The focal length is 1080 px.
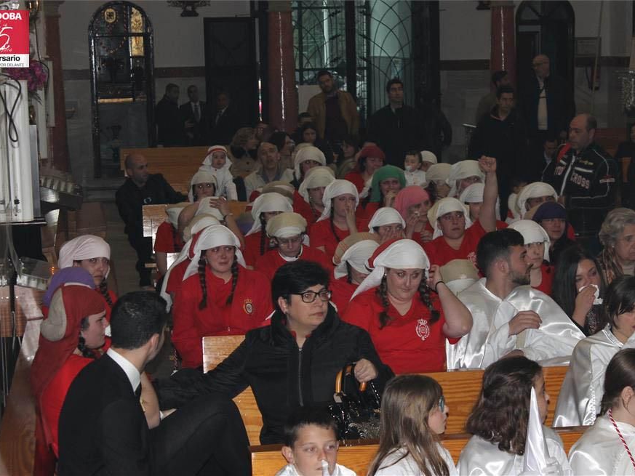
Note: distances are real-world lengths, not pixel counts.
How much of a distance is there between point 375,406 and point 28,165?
12.2 feet

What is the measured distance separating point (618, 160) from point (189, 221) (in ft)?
23.3

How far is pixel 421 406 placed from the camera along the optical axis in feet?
13.2

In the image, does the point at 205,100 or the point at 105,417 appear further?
the point at 205,100

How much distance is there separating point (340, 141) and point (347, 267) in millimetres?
7887

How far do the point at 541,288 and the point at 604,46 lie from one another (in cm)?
1384

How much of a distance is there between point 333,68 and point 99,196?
4741mm

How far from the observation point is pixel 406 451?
4.02m

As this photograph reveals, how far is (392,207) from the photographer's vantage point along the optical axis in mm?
8671

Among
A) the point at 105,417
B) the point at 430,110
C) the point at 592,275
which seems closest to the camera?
the point at 105,417

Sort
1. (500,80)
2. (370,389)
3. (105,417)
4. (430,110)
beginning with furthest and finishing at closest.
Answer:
(430,110) > (500,80) > (370,389) > (105,417)

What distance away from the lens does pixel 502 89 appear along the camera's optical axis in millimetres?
11780

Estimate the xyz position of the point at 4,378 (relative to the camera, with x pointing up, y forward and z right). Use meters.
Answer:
(-0.73, 5.59, -1.62)

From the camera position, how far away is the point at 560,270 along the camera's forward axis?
656cm

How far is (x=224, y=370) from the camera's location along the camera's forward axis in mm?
5227

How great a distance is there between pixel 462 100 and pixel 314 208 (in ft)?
36.5

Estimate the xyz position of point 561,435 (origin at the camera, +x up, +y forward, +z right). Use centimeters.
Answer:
(-84, 457, 103)

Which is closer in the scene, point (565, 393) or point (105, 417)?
point (105, 417)

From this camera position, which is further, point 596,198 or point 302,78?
point 302,78

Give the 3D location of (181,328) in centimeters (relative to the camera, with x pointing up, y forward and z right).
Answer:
(-58, 689, -87)

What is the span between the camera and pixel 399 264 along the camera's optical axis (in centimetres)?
586

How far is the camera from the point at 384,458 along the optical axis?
13.2 ft

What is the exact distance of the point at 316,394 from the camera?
5.10 metres
